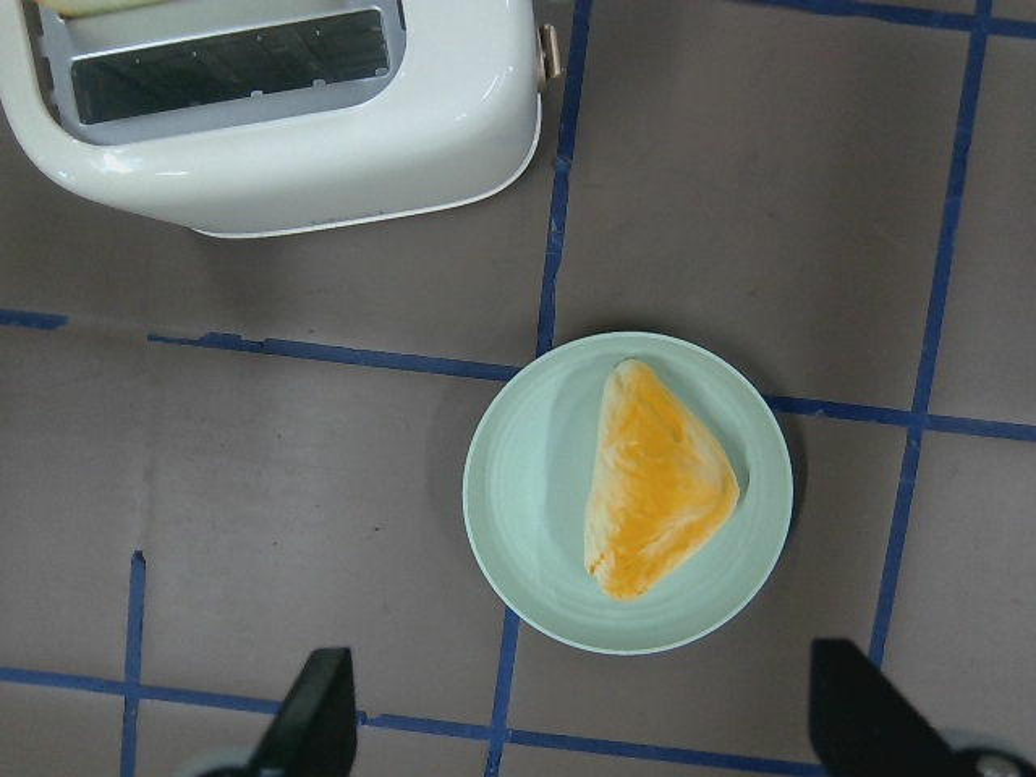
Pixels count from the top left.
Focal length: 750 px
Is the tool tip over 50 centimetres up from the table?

nope

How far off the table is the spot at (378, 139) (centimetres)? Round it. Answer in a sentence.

It's 16 centimetres up.

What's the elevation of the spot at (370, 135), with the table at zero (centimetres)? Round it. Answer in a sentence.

Its height is 16 centimetres.

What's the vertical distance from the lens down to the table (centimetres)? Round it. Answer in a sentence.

The camera is at 47 centimetres.

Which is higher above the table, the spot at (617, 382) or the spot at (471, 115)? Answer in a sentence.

It's the spot at (471, 115).

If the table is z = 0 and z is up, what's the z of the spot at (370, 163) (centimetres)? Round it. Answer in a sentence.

It's 15 centimetres up.

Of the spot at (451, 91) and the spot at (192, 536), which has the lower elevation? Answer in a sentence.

The spot at (192, 536) is lower.

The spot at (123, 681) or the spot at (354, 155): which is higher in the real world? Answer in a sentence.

It's the spot at (354, 155).

